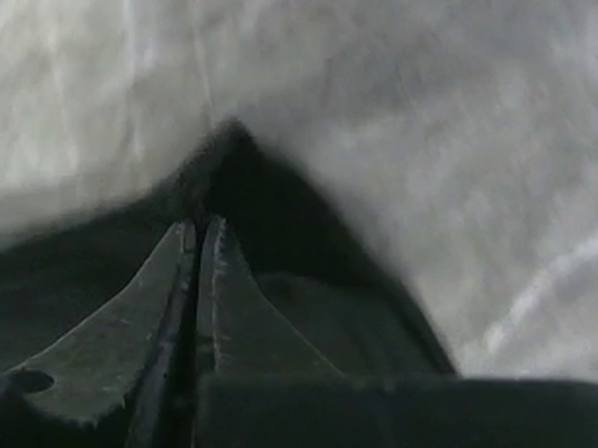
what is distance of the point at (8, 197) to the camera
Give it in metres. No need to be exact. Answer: 0.17 meters
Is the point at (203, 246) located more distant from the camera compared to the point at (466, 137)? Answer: no
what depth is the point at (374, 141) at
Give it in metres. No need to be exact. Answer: 0.18 meters
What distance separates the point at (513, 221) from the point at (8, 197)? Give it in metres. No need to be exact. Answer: 0.12 meters
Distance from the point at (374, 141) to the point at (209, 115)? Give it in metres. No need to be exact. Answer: 0.04 meters
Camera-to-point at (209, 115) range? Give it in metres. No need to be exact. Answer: 0.17 meters
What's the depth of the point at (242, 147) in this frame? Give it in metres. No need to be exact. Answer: 0.17 meters
